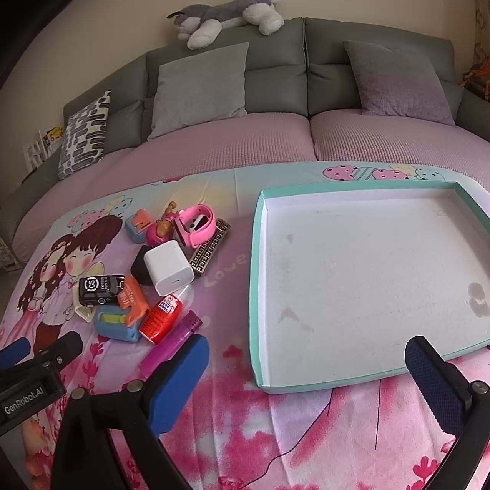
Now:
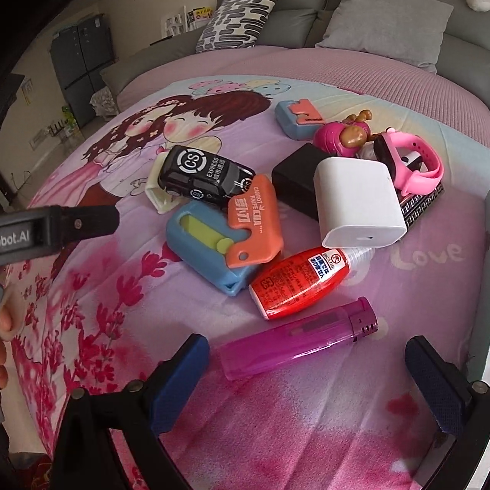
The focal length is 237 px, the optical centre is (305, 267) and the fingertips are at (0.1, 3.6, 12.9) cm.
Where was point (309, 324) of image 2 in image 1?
[170, 335]
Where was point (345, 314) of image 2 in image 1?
[183, 323]
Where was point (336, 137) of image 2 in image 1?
[154, 234]
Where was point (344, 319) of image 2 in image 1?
[183, 325]
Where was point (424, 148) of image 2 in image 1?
[204, 209]
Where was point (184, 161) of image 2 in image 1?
[88, 286]
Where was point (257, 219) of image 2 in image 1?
[131, 299]
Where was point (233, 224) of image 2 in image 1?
[122, 307]
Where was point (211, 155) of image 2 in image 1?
[99, 277]
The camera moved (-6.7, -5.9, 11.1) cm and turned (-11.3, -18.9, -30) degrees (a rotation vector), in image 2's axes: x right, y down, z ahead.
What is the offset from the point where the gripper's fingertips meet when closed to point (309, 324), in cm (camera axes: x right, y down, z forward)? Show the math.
Same point in image 1: (170, 335)
Lens distortion: large, but it mostly cancels out here
With the camera's turn undone = (170, 335) rotated by (11.3, 18.9, 30) degrees = (256, 236)
Disparity in y = 236 − 324 = -88 px
Pixels from centre = 236 − 267 = -31 px
Depth = (focal length × move down − pixels from centre × move ahead) ÷ disparity = (237 × (-5.9) − (-31) × 11.1) ÷ (-88) = (-1398.3 − (-344.1)) ÷ (-88) = -1054.2 ÷ (-88) = 12.0 cm
Right of the camera = (x − centre x) × depth ÷ focal length = (309 − 305) × 12.0 ÷ 237 = 0.2 cm
Down from the camera = (y − centre y) × depth ÷ focal length = (324 − 267) × 12.0 ÷ 237 = 2.9 cm
Offset = (right, down, depth) − fingertips = (0.2, 2.9, 12.0) − (0.1, 3.6, 12.9) = (0.1, -0.7, -0.9) cm
Would closing now pinch that exact spot? yes
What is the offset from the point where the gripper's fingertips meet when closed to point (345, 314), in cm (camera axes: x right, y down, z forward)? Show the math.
Same point in image 1: (183, 323)
Lens distortion: large, but it mostly cancels out here
With the camera's turn undone = (183, 323) rotated by (11.3, 18.9, 30) degrees = (269, 232)
Disparity in y = 232 − 314 = -82 px
Pixels from centre = 232 − 267 = -35 px
Depth = (focal length × move down − pixels from centre × move ahead) ÷ disparity = (237 × (-5.9) − (-35) × 11.1) ÷ (-82) = (-1398.3 − (-388.5)) ÷ (-82) = -1009.8 ÷ (-82) = 12.3 cm
Right of the camera = (x − centre x) × depth ÷ focal length = (345 − 305) × 12.3 ÷ 237 = 2.1 cm
Down from the camera = (y − centre y) × depth ÷ focal length = (314 − 267) × 12.3 ÷ 237 = 2.4 cm
Offset = (right, down, depth) − fingertips = (2.1, 2.4, 12.3) − (0.1, 3.6, 12.9) = (2.0, -1.2, -0.6) cm
Would closing now pinch that exact spot? maybe
